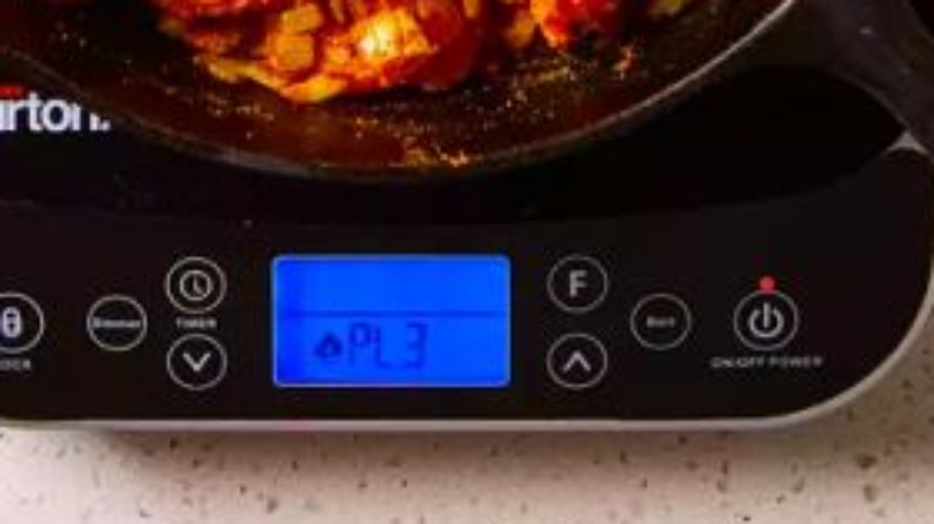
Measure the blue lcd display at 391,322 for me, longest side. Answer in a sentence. A ruler laid along the blue lcd display at 391,322 would read about 6.5 cm.
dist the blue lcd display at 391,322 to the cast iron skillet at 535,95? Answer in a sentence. Measured point to point, the blue lcd display at 391,322 and the cast iron skillet at 535,95 are 9.9 cm apart.
